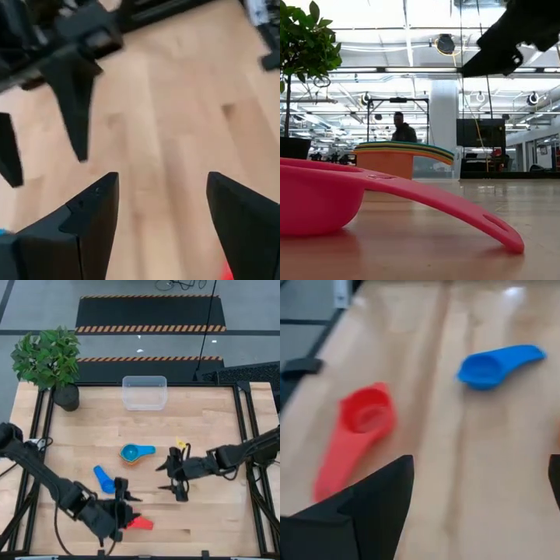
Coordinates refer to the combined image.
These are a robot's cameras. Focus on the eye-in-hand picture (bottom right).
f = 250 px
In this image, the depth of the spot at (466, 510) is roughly 8.8 inches.
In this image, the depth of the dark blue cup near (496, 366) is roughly 11.8 inches.
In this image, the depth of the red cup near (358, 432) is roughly 11.1 inches.
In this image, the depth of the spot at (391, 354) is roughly 14.5 inches.
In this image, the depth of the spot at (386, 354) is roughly 14.6 inches.
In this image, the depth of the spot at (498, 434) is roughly 10.4 inches.
